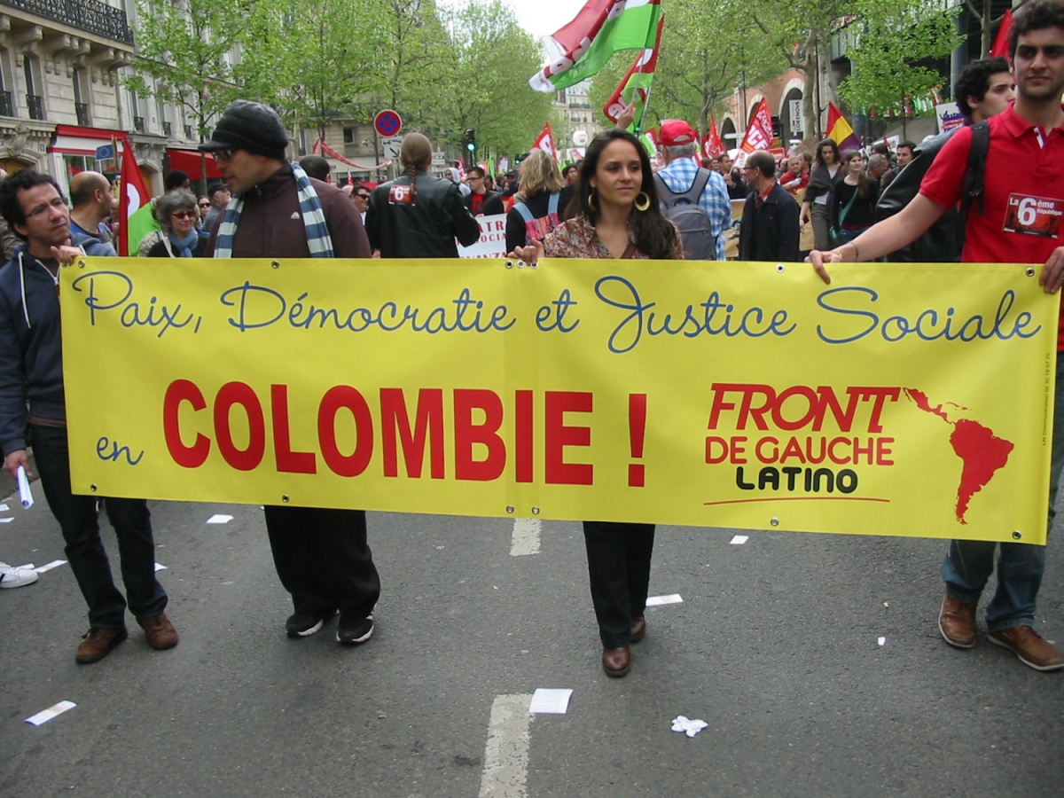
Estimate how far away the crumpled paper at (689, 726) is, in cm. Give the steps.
Opposite edges: (671, 720), (706, 727)
Actual size ≈ 11.5 cm
Size in the image = √((706 − 671)² + (727 − 720)²) = 36 px
Focal length ≈ 1020 px
Depth = focal length × actual size / size in the image = 1020 × 11.5 / 36 = 325.8 cm
